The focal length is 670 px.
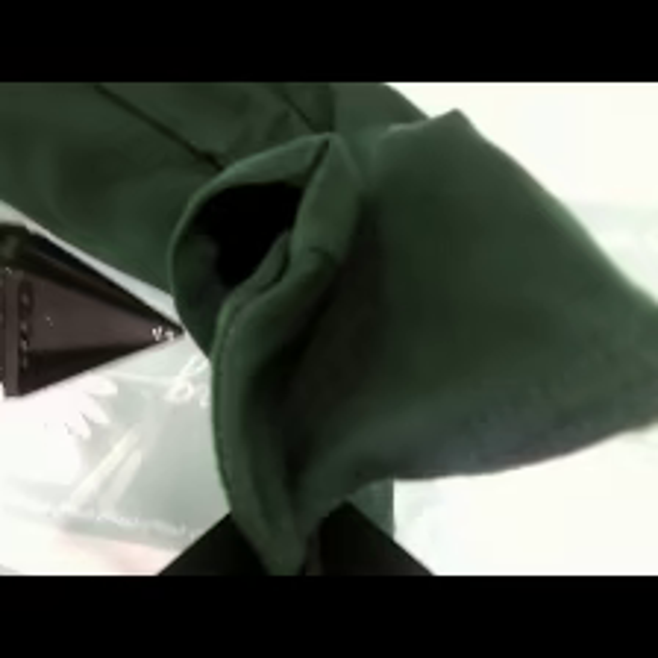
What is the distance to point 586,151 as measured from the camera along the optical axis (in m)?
0.36

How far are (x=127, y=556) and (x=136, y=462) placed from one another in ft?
0.30

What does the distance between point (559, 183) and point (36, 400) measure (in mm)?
371

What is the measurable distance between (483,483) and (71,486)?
300mm

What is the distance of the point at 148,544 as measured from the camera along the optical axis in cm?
52.3

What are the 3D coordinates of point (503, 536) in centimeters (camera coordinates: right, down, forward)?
(15.1, 11.8, 46.6)

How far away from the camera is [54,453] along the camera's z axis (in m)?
0.50

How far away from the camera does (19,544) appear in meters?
0.55

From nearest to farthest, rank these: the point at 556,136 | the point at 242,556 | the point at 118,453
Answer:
the point at 242,556 < the point at 556,136 < the point at 118,453

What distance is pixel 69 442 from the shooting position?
0.50 m

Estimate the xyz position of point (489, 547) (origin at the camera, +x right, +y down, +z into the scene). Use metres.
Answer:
(0.142, 0.128, 0.472)

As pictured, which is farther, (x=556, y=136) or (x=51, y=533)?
(x=51, y=533)

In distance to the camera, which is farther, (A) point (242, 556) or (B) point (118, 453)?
(B) point (118, 453)

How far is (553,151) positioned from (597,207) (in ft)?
0.13

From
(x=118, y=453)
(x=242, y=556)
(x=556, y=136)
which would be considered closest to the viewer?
(x=242, y=556)

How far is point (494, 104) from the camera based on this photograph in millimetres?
355

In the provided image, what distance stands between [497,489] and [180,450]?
220 millimetres

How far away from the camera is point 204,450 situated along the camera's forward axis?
475 millimetres

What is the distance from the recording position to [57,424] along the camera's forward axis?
0.49 meters

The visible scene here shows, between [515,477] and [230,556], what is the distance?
0.35 m

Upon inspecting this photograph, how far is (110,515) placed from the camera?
20.28 inches

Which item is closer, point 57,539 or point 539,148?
point 539,148

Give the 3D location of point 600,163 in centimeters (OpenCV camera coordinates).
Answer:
(16.7, -10.7, 35.8)
